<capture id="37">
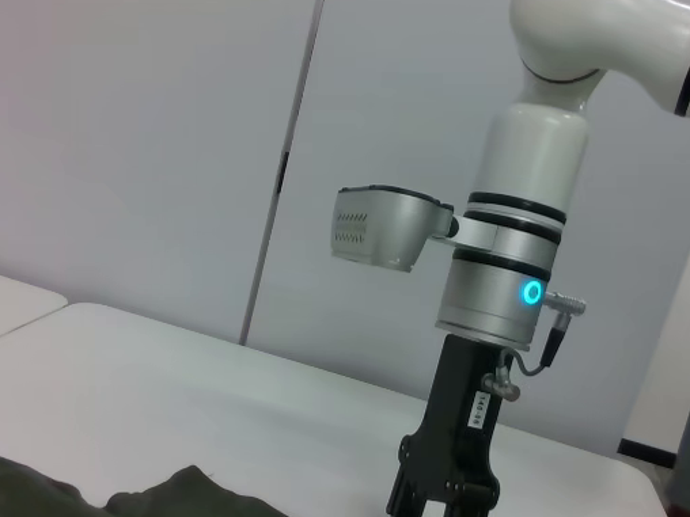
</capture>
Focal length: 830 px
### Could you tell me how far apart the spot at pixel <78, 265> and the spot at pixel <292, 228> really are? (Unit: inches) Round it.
9in

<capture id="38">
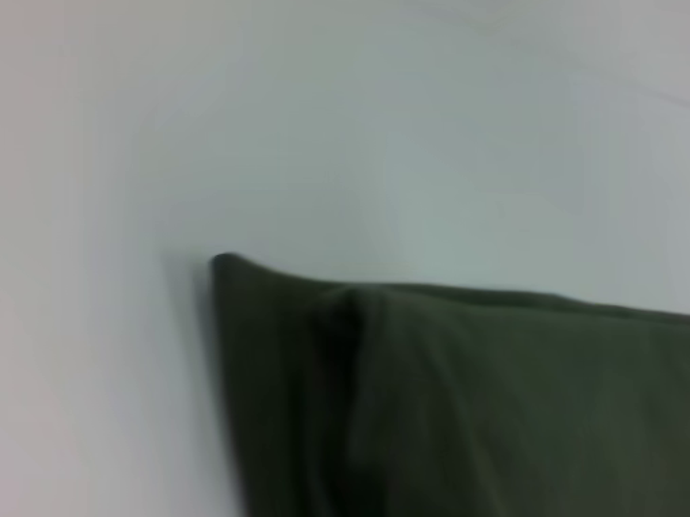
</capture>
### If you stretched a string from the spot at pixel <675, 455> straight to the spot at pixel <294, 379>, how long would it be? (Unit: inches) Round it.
7in

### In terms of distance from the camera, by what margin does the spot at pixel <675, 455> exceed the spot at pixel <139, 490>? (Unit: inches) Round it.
5in

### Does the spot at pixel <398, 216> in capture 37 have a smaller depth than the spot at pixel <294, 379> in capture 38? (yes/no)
no

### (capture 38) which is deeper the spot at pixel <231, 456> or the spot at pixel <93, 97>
the spot at pixel <93, 97>

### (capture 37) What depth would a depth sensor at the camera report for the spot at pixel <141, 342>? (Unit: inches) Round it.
30in

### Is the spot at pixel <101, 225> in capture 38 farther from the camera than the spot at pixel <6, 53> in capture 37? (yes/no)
no

